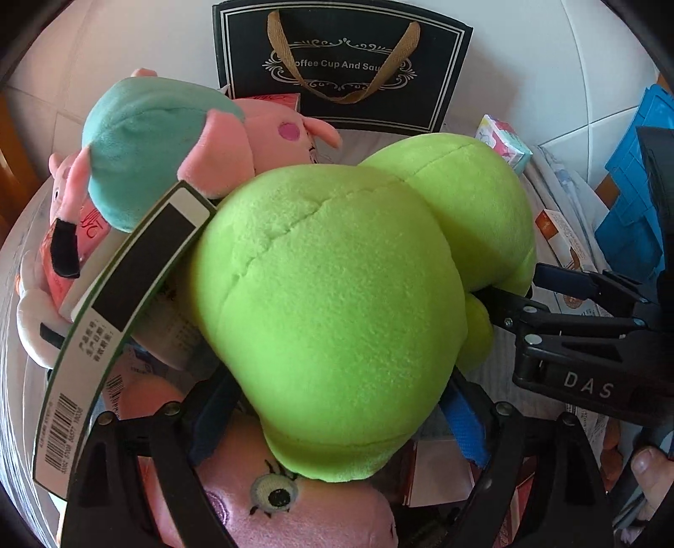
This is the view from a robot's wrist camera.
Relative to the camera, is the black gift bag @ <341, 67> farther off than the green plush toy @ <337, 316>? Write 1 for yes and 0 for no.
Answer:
1
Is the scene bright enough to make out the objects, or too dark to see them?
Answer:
Bright enough
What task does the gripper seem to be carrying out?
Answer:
Picking up a stuffed toy
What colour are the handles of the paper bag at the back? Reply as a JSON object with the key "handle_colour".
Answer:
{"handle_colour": "gold"}
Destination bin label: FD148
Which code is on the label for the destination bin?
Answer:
FD148
